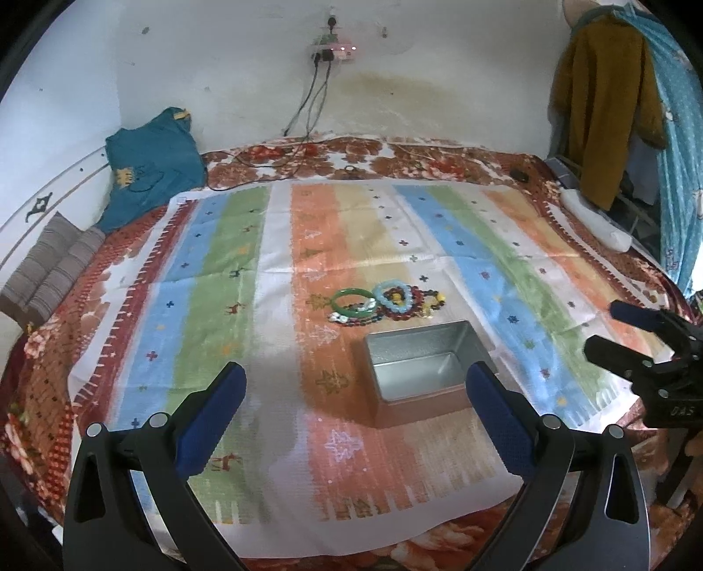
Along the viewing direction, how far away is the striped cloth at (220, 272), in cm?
45.8 cm.
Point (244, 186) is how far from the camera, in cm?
74.9 cm.
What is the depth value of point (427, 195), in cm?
76.9 cm.
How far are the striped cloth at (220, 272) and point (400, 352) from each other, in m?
0.350 m.
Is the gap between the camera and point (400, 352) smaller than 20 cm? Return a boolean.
False
